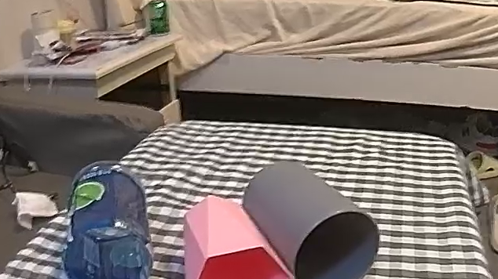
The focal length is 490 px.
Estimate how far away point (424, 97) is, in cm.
153.3
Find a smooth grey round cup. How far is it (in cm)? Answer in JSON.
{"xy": [298, 204], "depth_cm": 33.4}
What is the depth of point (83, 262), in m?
0.307
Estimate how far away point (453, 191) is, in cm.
48.3
